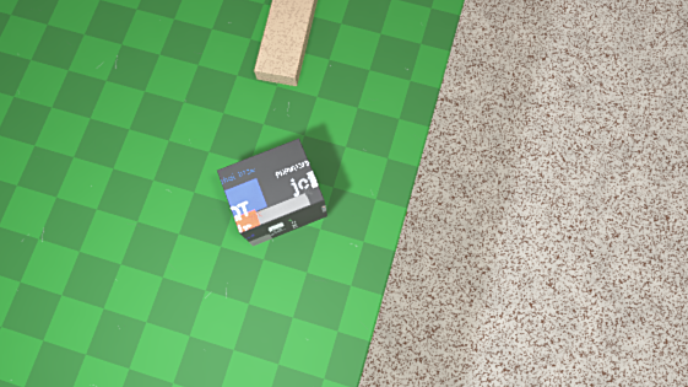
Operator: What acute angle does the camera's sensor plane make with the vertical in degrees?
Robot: 76
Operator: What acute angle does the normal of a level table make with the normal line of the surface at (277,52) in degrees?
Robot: 0
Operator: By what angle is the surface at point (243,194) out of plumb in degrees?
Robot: 90
